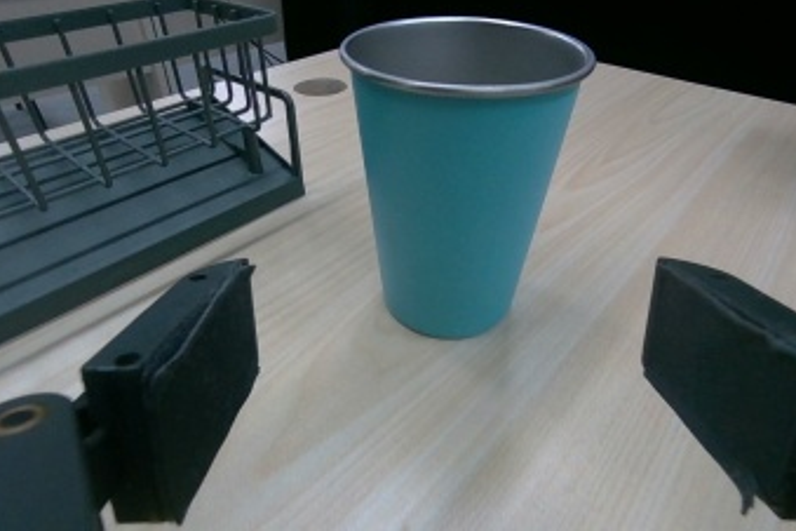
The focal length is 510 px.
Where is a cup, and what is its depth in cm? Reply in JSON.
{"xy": [461, 167], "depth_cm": 15.9}
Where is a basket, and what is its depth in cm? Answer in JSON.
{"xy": [78, 153], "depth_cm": 27.4}
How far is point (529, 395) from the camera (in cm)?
19.3
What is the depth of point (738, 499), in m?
0.16
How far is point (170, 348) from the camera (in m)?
0.07
